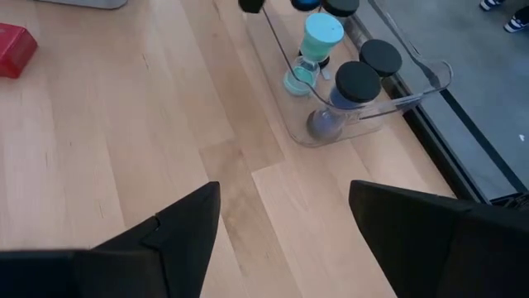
Relative to where the gripper currently aims, the red plug block @ <17, 40> lies 11 inches to the left and 2 inches up.
The along-axis distance from the fingertips to the red plug block @ <17, 40> works out to 9 inches.
